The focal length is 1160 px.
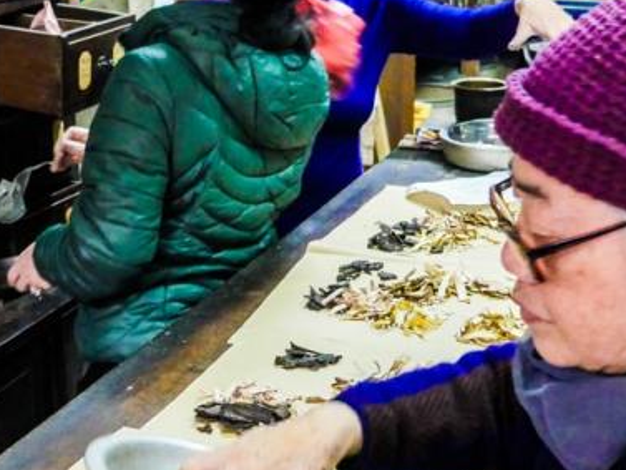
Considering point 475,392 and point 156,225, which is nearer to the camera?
point 475,392

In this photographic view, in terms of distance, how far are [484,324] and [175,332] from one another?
0.56 meters

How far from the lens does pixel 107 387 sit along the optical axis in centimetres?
188

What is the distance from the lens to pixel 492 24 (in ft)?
11.2

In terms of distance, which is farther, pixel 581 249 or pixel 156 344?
pixel 156 344

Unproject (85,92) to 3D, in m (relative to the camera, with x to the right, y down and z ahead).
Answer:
(-0.60, -0.38, 3.05)

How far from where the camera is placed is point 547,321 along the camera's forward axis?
1.11 metres

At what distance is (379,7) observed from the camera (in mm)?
3513

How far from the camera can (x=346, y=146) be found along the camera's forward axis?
10.7 ft

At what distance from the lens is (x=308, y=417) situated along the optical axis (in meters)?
1.46

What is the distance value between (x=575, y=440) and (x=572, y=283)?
17 centimetres

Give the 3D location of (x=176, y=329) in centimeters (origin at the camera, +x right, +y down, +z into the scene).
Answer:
(-25, 17, 212)

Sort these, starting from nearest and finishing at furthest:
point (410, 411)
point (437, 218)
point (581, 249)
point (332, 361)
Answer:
point (581, 249), point (410, 411), point (332, 361), point (437, 218)

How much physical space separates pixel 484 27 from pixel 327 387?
1.82m

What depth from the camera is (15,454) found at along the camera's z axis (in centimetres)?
164

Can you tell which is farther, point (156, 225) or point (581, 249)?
point (156, 225)

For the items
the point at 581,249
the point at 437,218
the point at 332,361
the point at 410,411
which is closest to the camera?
the point at 581,249

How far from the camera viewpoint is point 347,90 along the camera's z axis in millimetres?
3191

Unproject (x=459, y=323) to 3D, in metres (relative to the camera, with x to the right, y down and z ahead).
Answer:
(0.27, 0.16, 2.17)

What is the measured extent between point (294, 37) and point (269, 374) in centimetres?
68

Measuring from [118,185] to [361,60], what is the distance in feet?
4.76

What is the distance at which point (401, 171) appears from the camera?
10.6 ft

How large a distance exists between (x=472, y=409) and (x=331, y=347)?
57 centimetres
